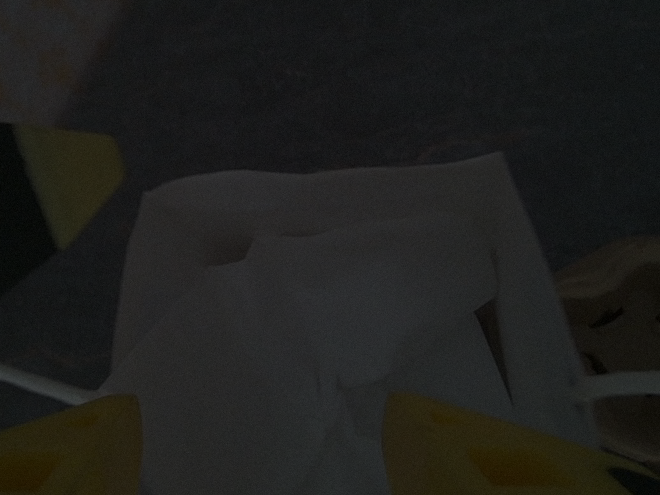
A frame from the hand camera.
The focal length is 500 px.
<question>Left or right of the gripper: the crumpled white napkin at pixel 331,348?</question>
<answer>right</answer>
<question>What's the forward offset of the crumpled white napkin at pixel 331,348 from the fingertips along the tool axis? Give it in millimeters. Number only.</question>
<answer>102</answer>
